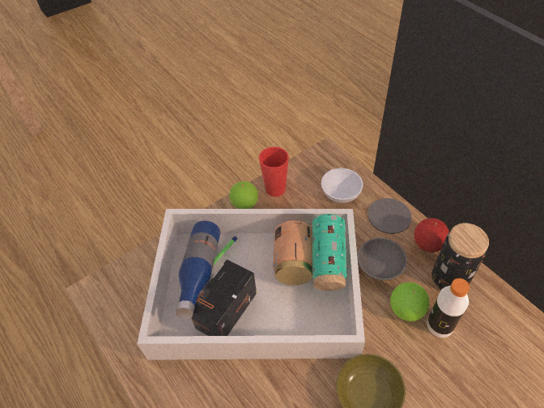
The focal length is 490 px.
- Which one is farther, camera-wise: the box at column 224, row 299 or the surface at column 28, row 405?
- the surface at column 28, row 405
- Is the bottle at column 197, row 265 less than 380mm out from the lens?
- nope
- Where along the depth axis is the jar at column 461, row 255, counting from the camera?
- about 878mm
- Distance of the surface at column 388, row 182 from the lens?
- about 1570mm
